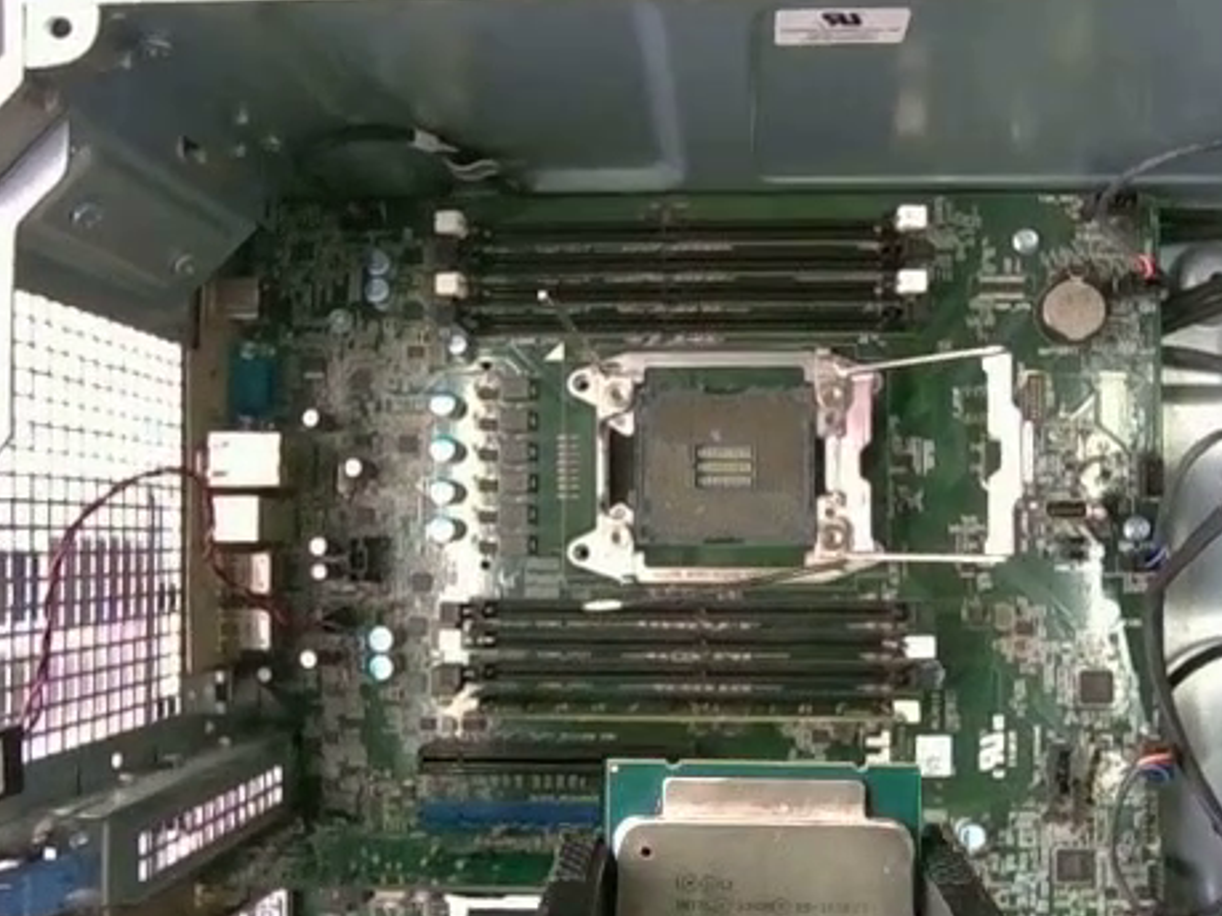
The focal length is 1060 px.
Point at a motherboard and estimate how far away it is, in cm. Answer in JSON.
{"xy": [669, 477], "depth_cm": 34.8}
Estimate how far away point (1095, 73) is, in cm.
26.0
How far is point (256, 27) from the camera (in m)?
0.223
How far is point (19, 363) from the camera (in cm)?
24.3
